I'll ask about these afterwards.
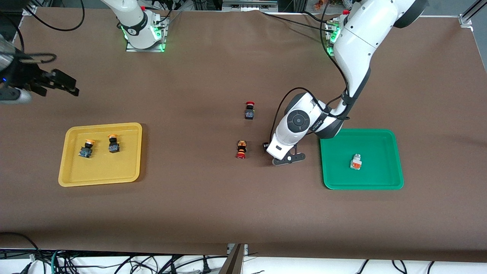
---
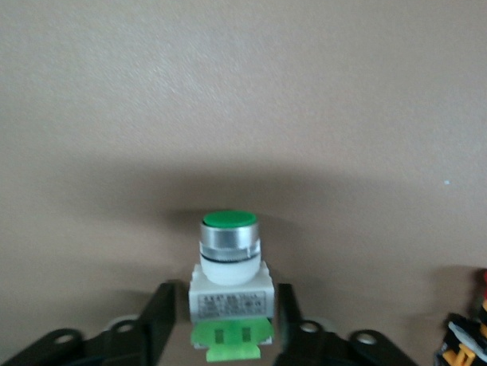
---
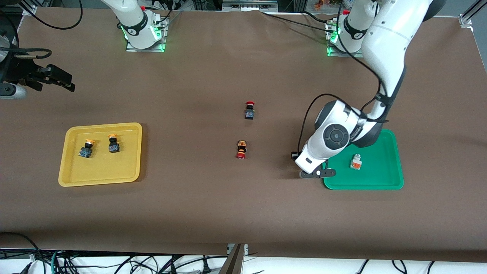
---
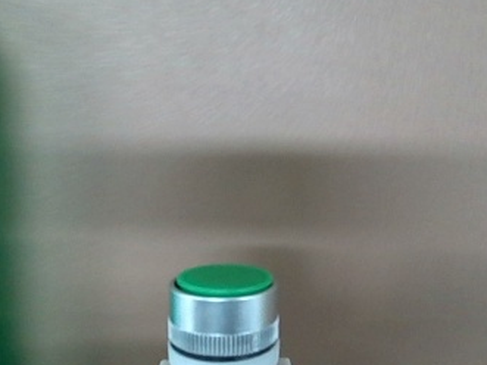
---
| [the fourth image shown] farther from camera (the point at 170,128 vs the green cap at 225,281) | the point at 170,128 |
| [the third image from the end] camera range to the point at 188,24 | 0.14 metres |
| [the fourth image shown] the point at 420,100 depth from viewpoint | 0.20 metres |
